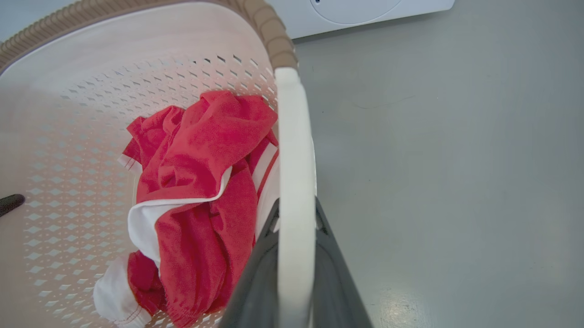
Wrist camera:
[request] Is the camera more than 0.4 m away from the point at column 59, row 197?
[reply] no
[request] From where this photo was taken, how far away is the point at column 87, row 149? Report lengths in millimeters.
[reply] 190
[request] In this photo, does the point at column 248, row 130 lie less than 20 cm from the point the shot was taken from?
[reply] yes
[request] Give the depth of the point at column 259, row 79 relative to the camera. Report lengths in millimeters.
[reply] 141
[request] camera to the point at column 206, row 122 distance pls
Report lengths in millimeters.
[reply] 131
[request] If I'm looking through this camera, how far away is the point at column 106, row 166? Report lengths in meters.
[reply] 0.20
